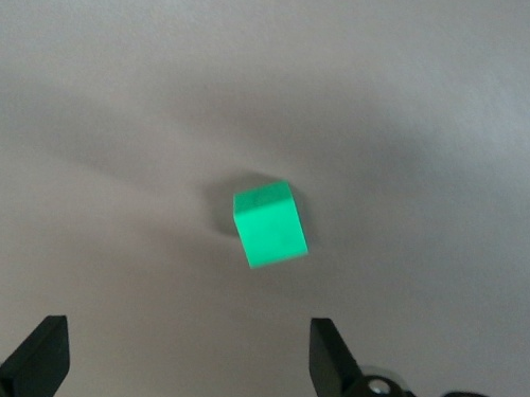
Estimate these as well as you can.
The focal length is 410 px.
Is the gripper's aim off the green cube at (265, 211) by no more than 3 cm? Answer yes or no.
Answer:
No.
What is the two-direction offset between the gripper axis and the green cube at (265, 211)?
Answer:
Right 3.7 cm; up 4.5 cm.
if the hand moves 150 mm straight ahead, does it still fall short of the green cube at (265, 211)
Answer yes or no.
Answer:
No.
